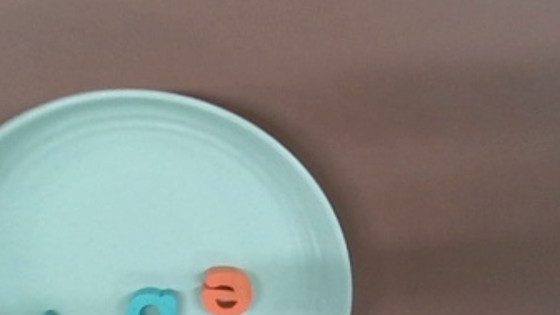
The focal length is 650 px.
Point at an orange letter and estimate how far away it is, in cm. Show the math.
Pixel: (229, 289)
Opposite edges: (202, 292), (252, 292)
Size in pixels = 252 - 202 = 50 px
Physical size ≈ 2.5 cm
Depth = focal length * physical size / size in pixels = 650 * 2.5 / 50 = 32.5 cm
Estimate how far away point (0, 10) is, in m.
0.276
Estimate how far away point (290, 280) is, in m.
0.320
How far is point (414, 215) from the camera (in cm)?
31.7
